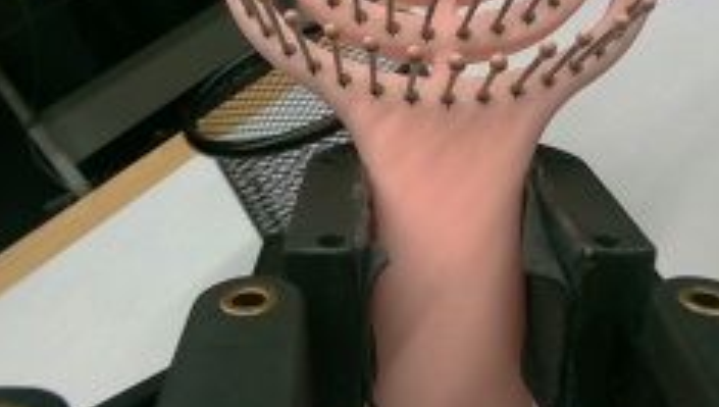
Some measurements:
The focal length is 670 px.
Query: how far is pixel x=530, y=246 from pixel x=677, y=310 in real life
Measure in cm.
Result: 2.2 centimetres.
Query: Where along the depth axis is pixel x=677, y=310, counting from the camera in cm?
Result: 7.1 centimetres.
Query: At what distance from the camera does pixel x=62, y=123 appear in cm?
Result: 162.7 centimetres.
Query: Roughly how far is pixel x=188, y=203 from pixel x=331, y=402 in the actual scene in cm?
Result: 33.3 centimetres.
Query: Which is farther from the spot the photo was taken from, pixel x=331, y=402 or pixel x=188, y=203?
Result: Pixel x=188, y=203.
